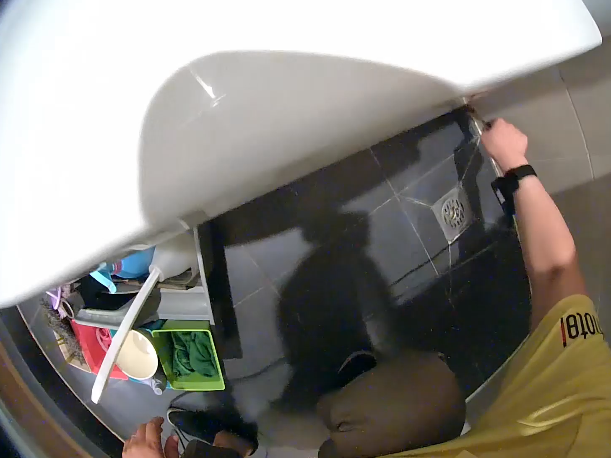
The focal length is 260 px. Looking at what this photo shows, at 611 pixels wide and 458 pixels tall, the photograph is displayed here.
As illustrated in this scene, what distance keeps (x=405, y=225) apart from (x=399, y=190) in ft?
0.23

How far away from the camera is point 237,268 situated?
460 mm

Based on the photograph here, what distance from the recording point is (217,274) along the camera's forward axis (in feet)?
1.49

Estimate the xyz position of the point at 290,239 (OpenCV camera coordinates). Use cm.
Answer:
(-2.7, 1.9, 47.1)

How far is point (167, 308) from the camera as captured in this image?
0.36 m

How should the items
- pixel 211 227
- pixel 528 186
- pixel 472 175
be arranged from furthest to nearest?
1. pixel 472 175
2. pixel 211 227
3. pixel 528 186

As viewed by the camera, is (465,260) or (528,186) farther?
(465,260)

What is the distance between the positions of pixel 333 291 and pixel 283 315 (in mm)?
108

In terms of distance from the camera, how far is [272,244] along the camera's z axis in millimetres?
468

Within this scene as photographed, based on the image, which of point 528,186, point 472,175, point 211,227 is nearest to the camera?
point 528,186

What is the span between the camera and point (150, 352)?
0.35 m

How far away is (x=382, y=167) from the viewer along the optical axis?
0.48 meters

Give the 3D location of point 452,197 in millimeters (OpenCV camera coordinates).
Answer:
(327, -69, 508)

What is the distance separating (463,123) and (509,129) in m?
0.20

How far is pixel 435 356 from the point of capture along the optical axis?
21.71 inches

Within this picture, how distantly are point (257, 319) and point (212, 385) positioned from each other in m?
0.17

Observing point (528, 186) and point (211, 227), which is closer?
point (528, 186)

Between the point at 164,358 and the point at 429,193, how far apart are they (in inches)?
23.16

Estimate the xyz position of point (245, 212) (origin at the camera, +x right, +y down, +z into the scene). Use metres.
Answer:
(-0.108, -0.029, 0.455)

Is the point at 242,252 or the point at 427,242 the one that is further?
the point at 427,242

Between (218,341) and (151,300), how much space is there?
0.617 ft

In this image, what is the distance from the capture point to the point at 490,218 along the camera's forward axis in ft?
1.74

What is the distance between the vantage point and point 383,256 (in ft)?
1.64
